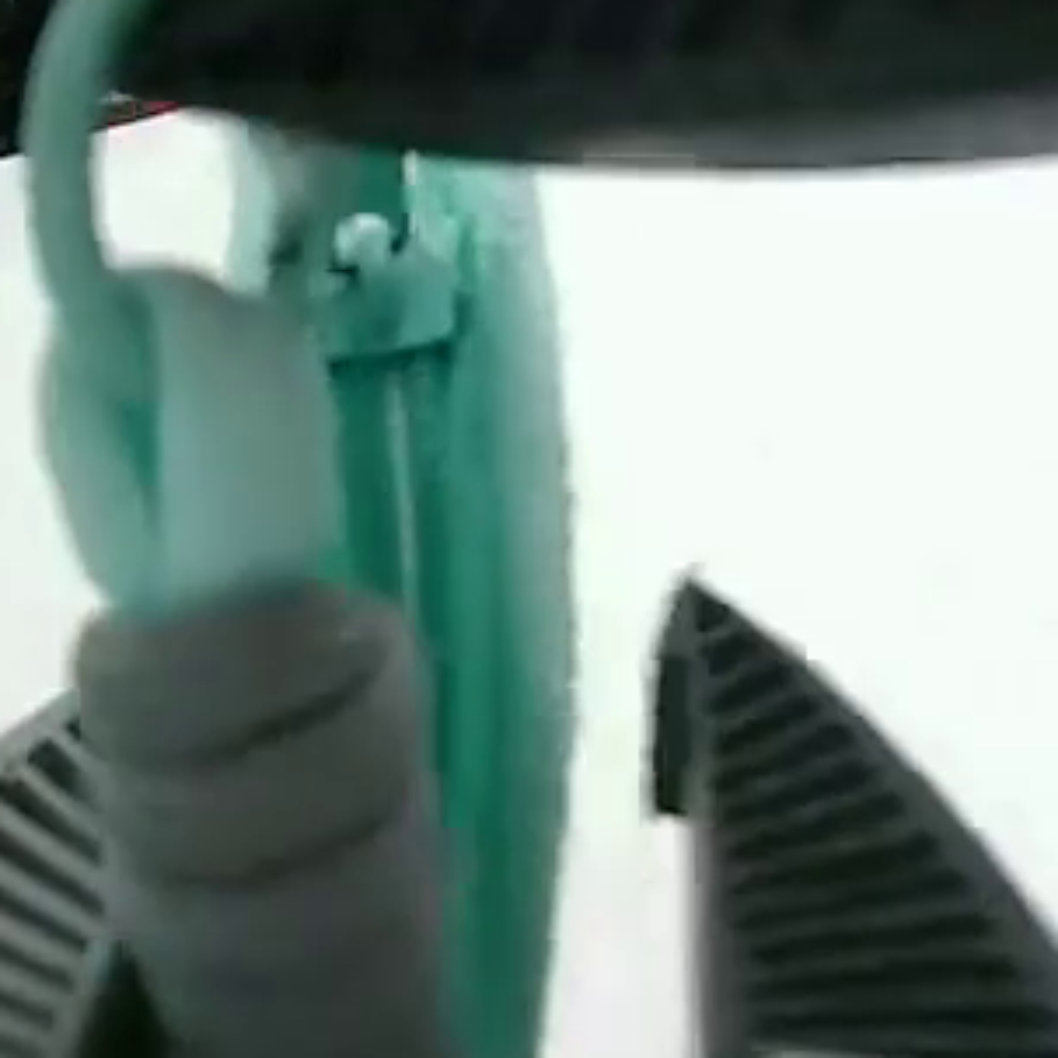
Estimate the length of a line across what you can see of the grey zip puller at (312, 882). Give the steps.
True span ≈ 1.8 cm
Endpoints: (114, 912), (442, 864)
Apparent span = √((442 − 114)² + (912 − 864)²) = 331 px
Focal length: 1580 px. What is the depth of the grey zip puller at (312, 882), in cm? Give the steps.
Depth = focal length × true span / apparent span = 1580 × 1.8 / 331 = 8.6 cm
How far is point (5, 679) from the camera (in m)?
0.36
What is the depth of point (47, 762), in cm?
10.5
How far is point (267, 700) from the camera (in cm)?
8.0
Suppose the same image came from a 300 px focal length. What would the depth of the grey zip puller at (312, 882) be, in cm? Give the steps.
Depth = focal length × true span / apparent span = 300 × 1.8 / 331 = 1.6 cm
